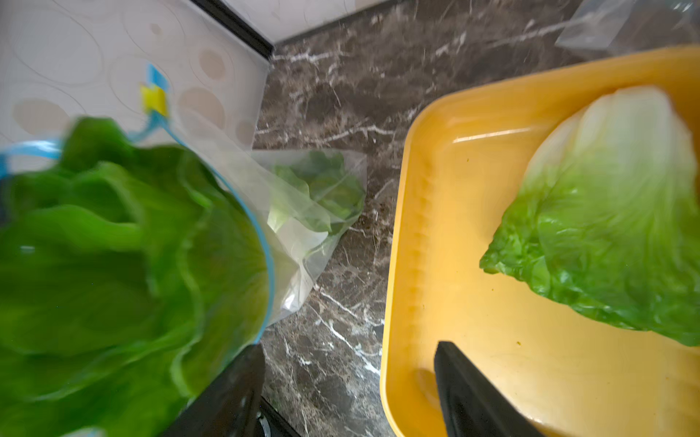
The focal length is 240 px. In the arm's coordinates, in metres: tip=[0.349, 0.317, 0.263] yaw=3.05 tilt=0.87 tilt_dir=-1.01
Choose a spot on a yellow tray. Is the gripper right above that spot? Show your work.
Yellow tray: pixel (454, 264)
Going straight down, the gripper lands at: (472, 297)
Gap right in the image ≈ -0.016 m
Gap up in the image ≈ 0.037 m
Image right, in the arm's axes = (cos(yaw), sin(yaw)) = (cos(3.05), sin(3.05)) = (-0.996, 0.091)
Image up, in the arm's axes = (-sin(yaw), cos(yaw)) = (-0.091, -0.996)
Move = gap right × image right + gap up × image up = -0.016 × (-0.996, 0.091) + 0.037 × (-0.091, -0.996) = (0.013, -0.038) m
Goal = tip + move = (0.349, 0.317) + (0.013, -0.038) = (0.362, 0.279) m
Distance to move = √(0.013² + (-0.038)²) = 0.040 m
Lined up (within 0.02 m)? 0.040 ≥ 0.02, so no
